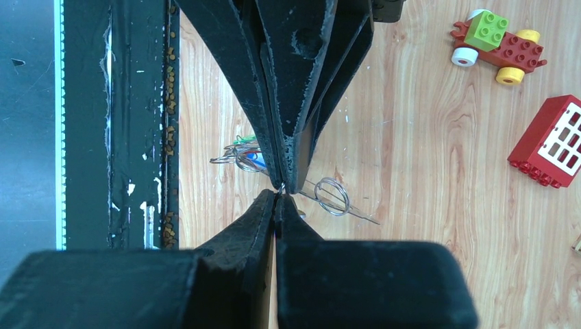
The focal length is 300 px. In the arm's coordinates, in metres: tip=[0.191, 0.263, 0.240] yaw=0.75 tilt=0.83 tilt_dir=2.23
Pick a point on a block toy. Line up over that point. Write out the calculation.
Block toy: at (545, 154)
Where the gripper would land: (268, 168)
Error right in the image ≈ 0.338 m
Error up in the image ≈ 0.014 m
Image right, in the arm's axes = (cos(yaw), sin(yaw)) = (cos(0.75), sin(0.75)) = (0.732, 0.682)
Image up, in the arm's axes = (-sin(yaw), cos(yaw)) = (-0.682, 0.732)
Move = error right × image right + error up × image up = 0.338 × (0.732, 0.682) + 0.014 × (-0.682, 0.732) = (0.238, 0.241) m
New position = tip + move = (0.191, 0.263) + (0.238, 0.241) = (0.429, 0.504) m
Length of the move = √(0.238² + 0.241²) = 0.339 m
Lined up to begin with (within 0.02 m)? 0.339 ≥ 0.02, so no
